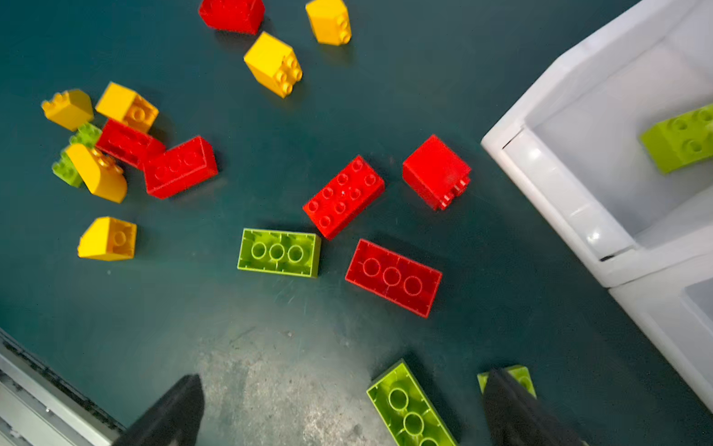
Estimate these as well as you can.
the upturned green lego at x=416, y=424 distance from pixel x=60, y=366: 32cm
pixel x=261, y=358 depth (from camera): 25cm
depth to the upturned green lego at x=416, y=424: 21cm
pixel x=75, y=393 camera depth: 26cm
far object pixel x=60, y=366 vs pixel x=184, y=400: pixel x=60, y=366
pixel x=581, y=4 distance from lens: 28cm
distance camera to pixel x=541, y=130: 26cm
pixel x=581, y=4 → pixel x=75, y=393 length: 56cm
